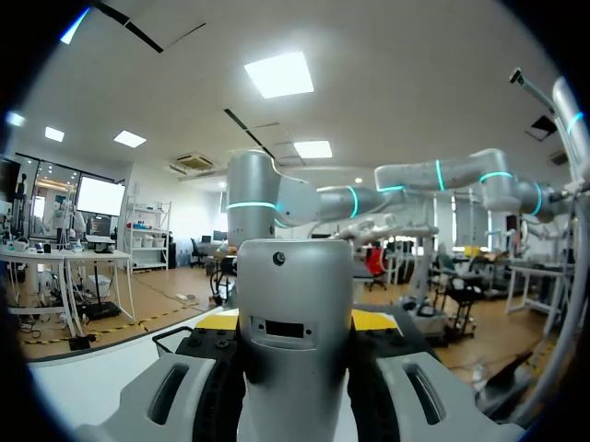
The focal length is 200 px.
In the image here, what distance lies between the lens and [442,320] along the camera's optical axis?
4.706ft

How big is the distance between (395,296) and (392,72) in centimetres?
342.5

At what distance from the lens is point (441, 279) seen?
2.040m

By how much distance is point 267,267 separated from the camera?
73 mm

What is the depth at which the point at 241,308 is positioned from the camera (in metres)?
0.078

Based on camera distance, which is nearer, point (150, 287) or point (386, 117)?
point (386, 117)

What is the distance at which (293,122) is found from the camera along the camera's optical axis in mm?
2465

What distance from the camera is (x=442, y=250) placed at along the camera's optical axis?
142.74 inches

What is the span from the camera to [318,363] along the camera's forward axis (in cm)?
6.7

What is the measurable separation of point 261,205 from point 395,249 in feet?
15.954

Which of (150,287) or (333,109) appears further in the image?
(150,287)

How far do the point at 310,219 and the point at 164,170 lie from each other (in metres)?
5.443

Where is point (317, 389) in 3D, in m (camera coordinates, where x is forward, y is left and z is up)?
(0.066, -0.008, -0.074)

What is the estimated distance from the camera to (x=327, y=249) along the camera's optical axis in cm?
7.5

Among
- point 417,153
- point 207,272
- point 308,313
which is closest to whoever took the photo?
point 308,313

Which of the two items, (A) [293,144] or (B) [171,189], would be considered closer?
(A) [293,144]

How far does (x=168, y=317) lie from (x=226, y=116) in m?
2.698

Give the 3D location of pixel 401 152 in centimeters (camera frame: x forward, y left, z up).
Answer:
(296.7, -182.1, 135.3)

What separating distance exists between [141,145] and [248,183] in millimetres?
4064

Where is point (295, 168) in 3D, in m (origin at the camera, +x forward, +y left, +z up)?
(4.090, 0.087, 1.276)

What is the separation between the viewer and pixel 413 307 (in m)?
1.871

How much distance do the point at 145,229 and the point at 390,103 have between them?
16.740 feet

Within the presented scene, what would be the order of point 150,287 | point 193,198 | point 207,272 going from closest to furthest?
point 150,287 → point 207,272 → point 193,198
